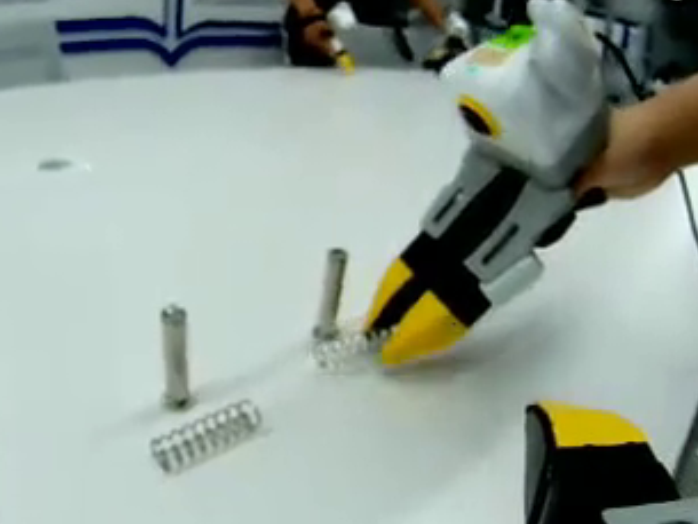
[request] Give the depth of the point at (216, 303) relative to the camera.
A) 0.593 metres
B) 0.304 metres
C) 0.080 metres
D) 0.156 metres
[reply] B
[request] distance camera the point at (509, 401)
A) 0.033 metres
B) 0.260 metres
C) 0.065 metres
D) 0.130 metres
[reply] B
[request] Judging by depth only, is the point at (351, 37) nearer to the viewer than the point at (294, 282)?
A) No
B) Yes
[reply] A
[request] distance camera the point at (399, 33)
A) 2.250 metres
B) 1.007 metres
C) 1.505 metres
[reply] C
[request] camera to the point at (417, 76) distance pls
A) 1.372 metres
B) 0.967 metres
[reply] A
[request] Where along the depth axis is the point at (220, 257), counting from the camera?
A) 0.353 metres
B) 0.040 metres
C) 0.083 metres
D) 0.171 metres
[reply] A
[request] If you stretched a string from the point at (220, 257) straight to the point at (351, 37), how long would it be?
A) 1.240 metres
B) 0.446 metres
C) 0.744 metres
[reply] A
